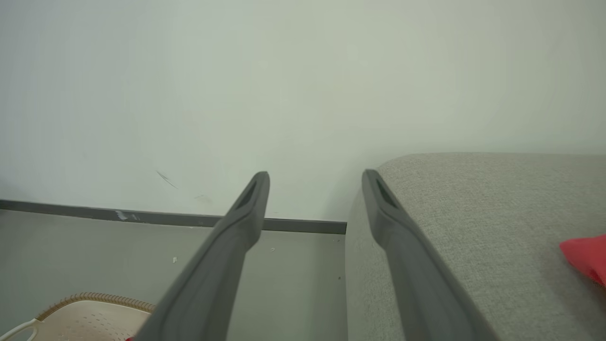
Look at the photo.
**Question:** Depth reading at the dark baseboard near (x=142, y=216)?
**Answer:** Around 67 centimetres.

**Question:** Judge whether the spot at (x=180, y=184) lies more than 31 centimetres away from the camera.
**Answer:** Yes.

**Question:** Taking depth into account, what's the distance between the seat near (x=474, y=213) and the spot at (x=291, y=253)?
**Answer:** Around 45 centimetres.

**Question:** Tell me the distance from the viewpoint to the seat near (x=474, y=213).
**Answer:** Around 22 centimetres.

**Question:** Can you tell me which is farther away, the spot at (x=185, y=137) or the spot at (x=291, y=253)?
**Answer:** The spot at (x=291, y=253).

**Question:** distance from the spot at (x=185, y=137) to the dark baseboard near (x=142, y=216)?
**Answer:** Around 35 centimetres.

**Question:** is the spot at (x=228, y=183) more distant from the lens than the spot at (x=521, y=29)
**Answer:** Yes.

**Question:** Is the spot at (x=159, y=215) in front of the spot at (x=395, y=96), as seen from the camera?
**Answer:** No.

